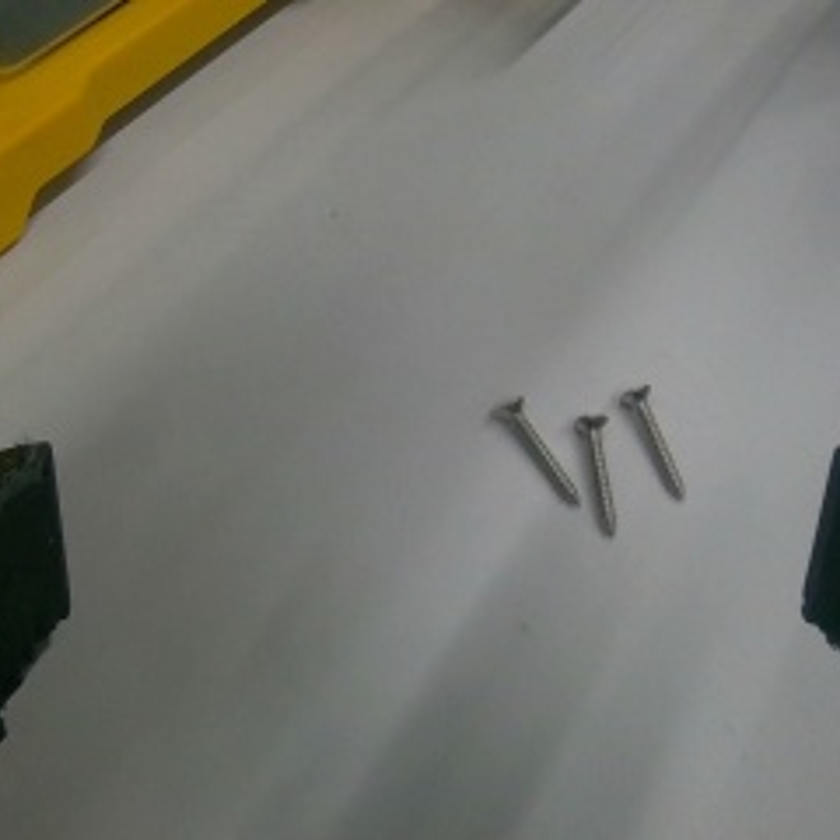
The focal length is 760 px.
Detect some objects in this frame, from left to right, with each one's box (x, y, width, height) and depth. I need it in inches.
1. silver metal screw: [497, 396, 84, 112], 6.3 in
2. silver metal screw: [620, 385, 66, 115], 6.4 in

